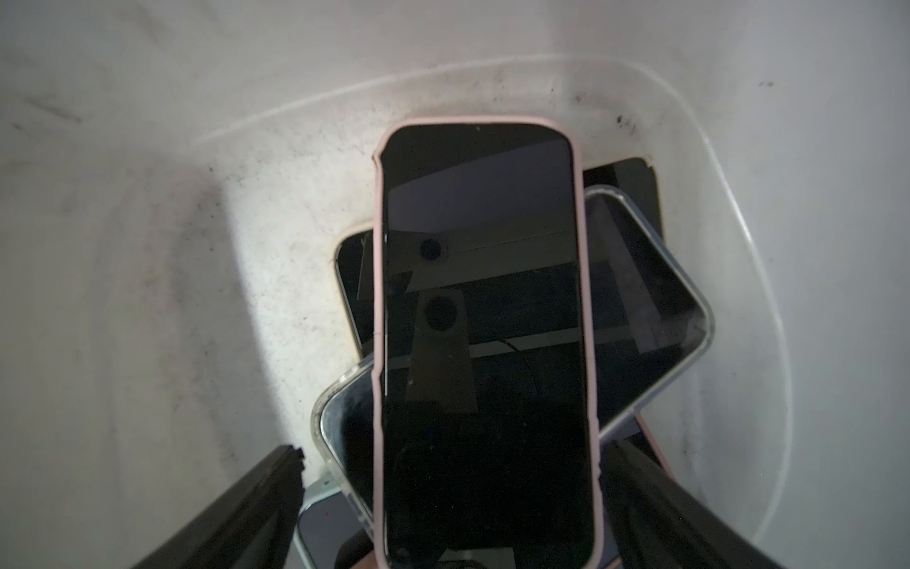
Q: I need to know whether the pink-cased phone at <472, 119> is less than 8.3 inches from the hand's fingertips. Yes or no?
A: yes
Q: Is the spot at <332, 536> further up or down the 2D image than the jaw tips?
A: down
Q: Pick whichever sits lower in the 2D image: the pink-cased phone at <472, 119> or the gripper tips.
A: the gripper tips
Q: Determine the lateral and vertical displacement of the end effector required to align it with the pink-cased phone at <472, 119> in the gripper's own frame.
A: 0.3 inches to the right, 3.3 inches up
